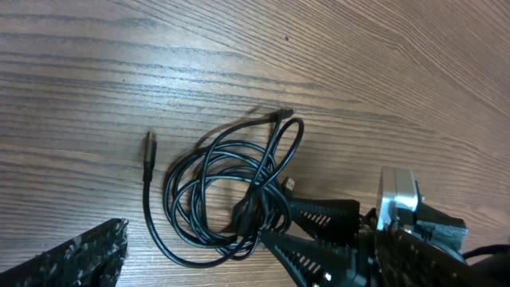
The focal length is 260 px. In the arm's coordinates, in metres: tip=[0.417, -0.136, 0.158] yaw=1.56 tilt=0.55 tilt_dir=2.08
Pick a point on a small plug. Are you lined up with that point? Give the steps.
Small plug: pixel (149, 156)
Going straight down, the gripper lands at: (170, 148)
Offset right in the image ≈ -0.019 m
Offset up in the image ≈ -0.005 m
Image right, in the arm's axes = (cos(yaw), sin(yaw)) = (cos(1.56), sin(1.56)) = (0.011, 1.000)
Image up, in the arm's axes = (-sin(yaw), cos(yaw)) = (-1.000, 0.011)
Move = offset right * image right + offset up * image up = -0.019 * (0.011, 1.000) + (-0.005) * (-1.000, 0.011) = (0.005, -0.019) m
New position = tip + move = (0.417, -0.136) + (0.005, -0.019) = (0.422, -0.155) m
Distance to move = sqrt(0.005^2 + (-0.019)^2) = 0.01965 m
Lined up (within 0.02 m)? 0.01965 < 0.02, so yes
